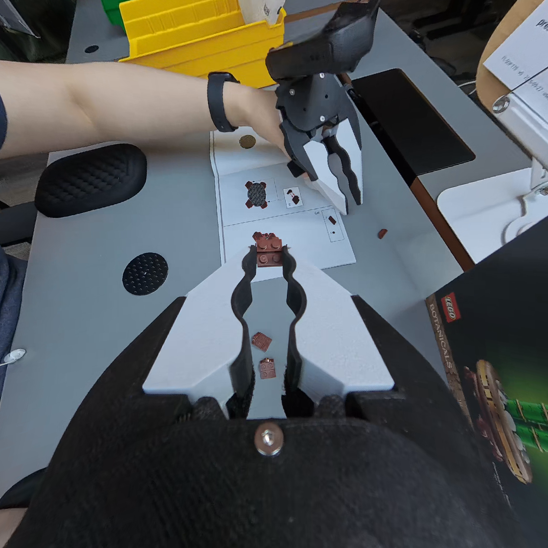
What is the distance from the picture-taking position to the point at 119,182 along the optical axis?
38.9cm

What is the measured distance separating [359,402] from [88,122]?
0.460 metres

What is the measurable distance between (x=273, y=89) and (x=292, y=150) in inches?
12.00

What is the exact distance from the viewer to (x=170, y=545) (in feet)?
0.127

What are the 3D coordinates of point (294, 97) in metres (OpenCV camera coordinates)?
(0.022, -0.187, 0.254)

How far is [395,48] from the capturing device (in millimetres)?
483

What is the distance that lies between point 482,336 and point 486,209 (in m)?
0.217

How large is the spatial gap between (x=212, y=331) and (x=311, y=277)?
0.048 meters

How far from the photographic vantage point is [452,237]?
31.9 cm

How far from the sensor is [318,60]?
0.651ft

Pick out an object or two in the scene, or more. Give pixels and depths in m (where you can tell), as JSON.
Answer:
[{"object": "instruction sheet", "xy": [297, 246]}, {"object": "small reddish-brown studded brick", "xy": [268, 256], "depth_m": 0.150}, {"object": "black round plate", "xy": [145, 273], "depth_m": 0.339}]

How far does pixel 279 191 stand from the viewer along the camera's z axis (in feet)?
1.223

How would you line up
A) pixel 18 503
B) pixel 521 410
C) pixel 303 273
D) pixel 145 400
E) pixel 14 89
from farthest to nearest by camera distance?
1. pixel 14 89
2. pixel 18 503
3. pixel 521 410
4. pixel 303 273
5. pixel 145 400

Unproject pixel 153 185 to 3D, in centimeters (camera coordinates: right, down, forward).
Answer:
(-20.3, -15.0, 40.6)

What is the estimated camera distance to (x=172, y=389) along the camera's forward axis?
0.210 feet

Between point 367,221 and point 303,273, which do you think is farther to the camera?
point 367,221

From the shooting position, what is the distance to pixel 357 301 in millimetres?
92

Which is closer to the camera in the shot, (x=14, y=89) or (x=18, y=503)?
(x=18, y=503)
